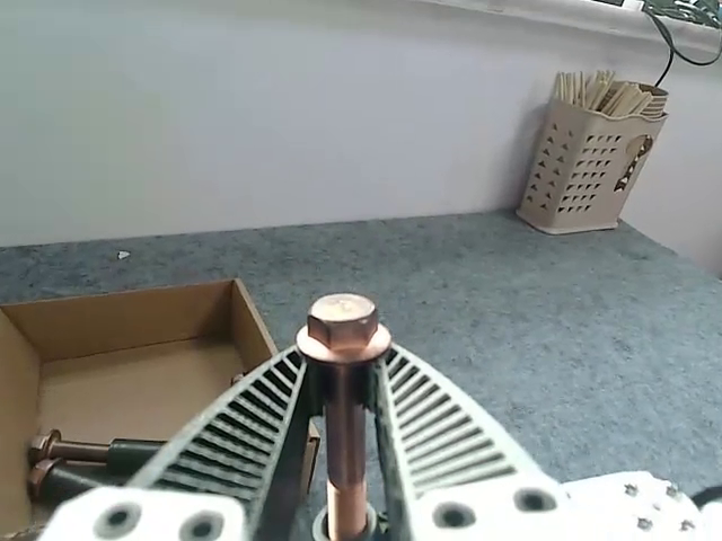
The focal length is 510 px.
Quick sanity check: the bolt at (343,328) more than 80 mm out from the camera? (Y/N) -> Y
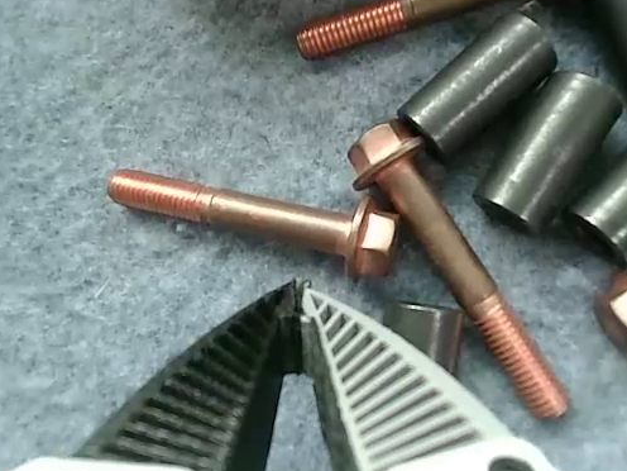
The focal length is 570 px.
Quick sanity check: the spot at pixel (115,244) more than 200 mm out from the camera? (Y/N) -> N
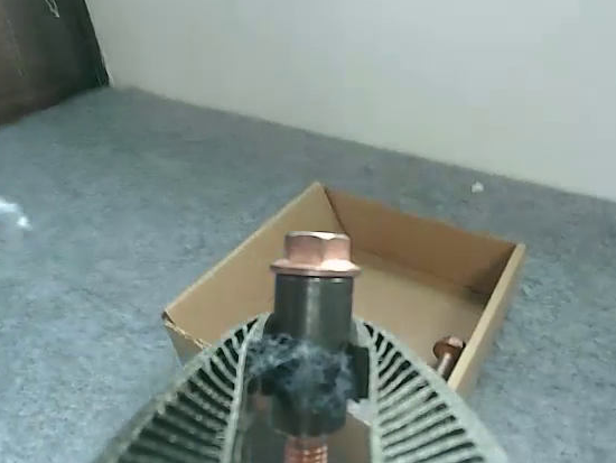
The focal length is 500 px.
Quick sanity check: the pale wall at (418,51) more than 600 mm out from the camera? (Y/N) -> N
